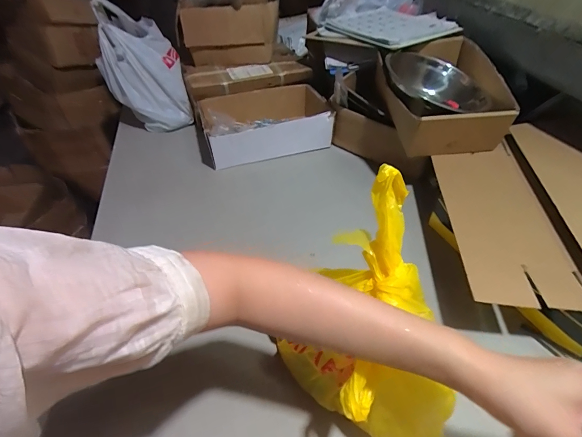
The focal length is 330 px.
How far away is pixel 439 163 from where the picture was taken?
724 mm

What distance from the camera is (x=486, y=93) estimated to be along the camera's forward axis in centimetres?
71.5

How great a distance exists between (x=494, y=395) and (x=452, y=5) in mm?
983

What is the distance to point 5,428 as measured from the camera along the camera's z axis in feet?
0.613

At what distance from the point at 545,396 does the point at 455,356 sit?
0.063 m

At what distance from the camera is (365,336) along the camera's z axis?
11.91 inches

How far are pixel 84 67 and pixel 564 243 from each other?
150.1 cm

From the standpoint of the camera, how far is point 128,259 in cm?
22.7

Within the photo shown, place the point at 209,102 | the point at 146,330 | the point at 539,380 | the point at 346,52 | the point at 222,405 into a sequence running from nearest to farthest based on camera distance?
1. the point at 146,330
2. the point at 539,380
3. the point at 222,405
4. the point at 346,52
5. the point at 209,102

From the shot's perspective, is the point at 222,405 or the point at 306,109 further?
the point at 306,109

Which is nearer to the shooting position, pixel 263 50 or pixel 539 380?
pixel 539 380

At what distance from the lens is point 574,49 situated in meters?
0.599

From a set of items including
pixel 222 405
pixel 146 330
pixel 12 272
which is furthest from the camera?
pixel 222 405

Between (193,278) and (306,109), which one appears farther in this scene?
(306,109)

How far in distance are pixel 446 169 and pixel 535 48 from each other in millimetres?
292

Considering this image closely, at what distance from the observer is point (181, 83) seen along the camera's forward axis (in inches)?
41.10

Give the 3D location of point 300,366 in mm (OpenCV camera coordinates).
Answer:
(14, 214, 472)

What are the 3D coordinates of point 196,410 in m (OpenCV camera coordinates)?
(-0.139, 0.281, 0.480)

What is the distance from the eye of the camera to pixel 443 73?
2.515 feet

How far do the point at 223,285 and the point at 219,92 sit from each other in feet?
2.653

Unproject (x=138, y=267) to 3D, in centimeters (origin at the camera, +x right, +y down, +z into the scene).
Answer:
(-10.7, 3.4, 23.1)

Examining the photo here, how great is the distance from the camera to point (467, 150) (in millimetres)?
727

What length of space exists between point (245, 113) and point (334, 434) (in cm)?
89.0
